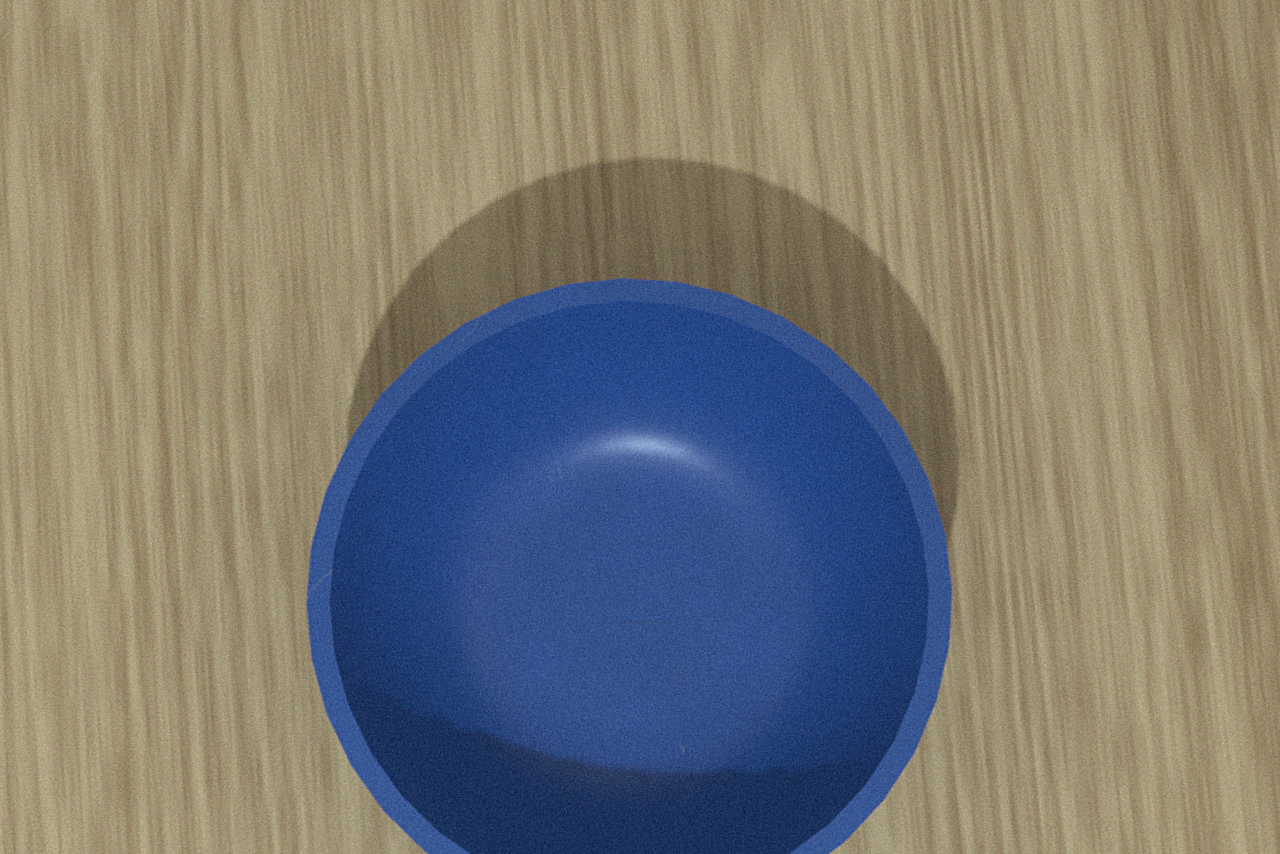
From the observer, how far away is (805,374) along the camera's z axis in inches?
13.24

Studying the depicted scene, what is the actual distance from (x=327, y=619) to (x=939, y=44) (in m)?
0.12

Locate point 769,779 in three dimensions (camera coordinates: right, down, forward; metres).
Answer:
(0.017, 0.047, 0.343)

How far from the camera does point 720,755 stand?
1.143 ft

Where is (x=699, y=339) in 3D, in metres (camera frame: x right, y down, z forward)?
(0.008, -0.012, 0.341)

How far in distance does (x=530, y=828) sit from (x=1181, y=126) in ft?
0.45

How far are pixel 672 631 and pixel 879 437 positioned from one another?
0.141ft

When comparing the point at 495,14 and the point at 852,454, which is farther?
the point at 495,14

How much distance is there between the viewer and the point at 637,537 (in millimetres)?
354

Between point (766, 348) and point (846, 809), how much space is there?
61 millimetres

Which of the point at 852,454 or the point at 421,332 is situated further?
the point at 421,332

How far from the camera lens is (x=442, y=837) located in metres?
0.33

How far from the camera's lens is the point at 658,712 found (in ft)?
1.15

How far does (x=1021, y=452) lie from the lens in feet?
1.18

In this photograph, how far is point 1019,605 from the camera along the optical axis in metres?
0.36

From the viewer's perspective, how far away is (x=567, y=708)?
1.151 feet

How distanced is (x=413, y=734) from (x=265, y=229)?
77 mm

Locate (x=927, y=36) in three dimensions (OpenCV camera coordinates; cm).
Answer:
(4.1, -5.6, 36.8)

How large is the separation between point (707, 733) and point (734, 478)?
3.5 cm

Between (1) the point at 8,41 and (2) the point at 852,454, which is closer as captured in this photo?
(2) the point at 852,454

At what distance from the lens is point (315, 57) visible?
1.204 ft
